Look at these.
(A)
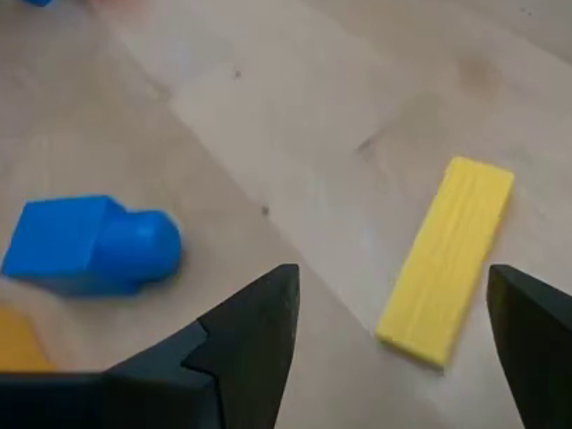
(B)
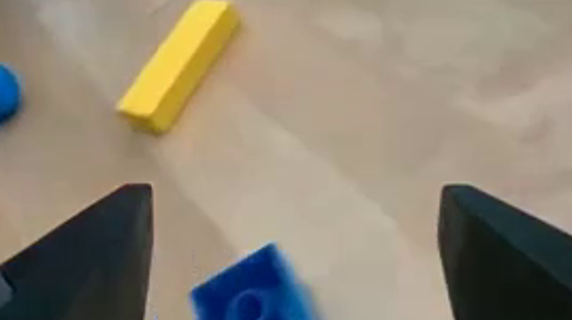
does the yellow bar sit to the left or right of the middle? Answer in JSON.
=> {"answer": "left"}
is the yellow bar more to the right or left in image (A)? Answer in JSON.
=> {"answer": "right"}
